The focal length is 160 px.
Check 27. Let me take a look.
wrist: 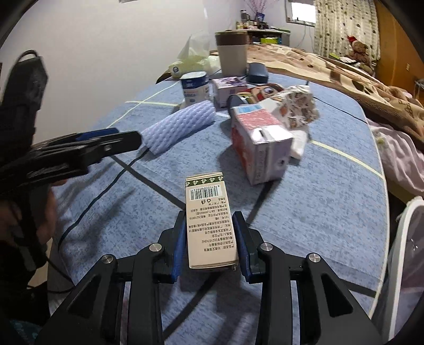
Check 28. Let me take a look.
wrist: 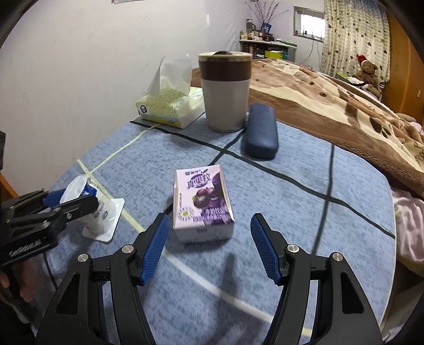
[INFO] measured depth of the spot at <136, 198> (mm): 201
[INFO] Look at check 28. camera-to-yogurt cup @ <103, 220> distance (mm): 160
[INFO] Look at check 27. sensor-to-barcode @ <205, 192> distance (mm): 117
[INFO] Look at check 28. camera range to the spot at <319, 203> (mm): 171
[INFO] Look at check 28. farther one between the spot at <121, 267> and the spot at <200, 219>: spot at <200, 219>
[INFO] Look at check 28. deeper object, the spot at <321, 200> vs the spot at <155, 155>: spot at <155, 155>
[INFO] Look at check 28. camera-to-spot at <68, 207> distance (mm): 96
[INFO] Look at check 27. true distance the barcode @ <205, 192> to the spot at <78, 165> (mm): 92
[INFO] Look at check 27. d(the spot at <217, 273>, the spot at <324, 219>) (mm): 106
